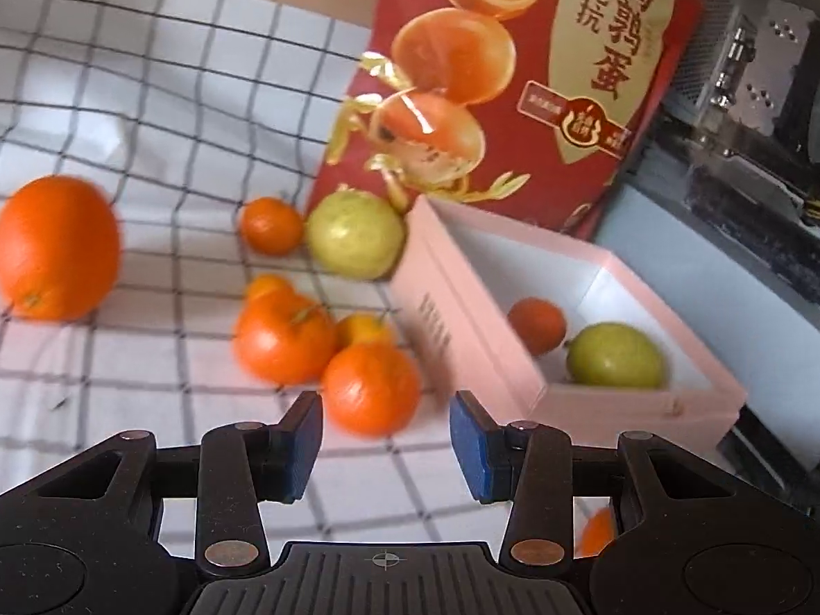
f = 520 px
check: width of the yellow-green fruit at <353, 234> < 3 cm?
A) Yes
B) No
B
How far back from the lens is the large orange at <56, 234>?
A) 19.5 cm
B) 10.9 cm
A
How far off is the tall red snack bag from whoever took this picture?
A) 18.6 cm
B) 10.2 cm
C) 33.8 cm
C
